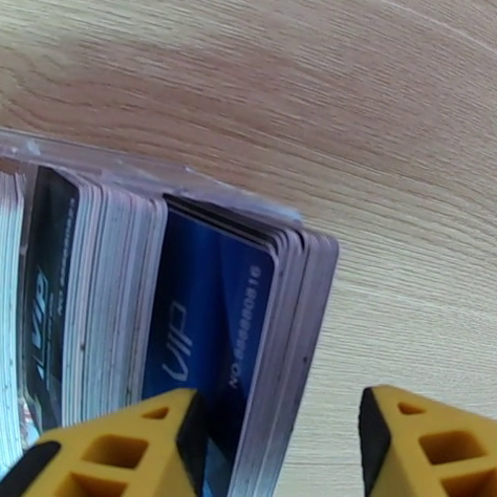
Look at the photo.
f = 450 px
Would a gripper nudging the black card at pixel (47, 261) straight to the image's closest side edge push it right or left?
left
For an arm entering from the right edge of the camera's view, which of the black card at pixel (47, 261) or the blue credit card at pixel (216, 272) is first in line?
the blue credit card
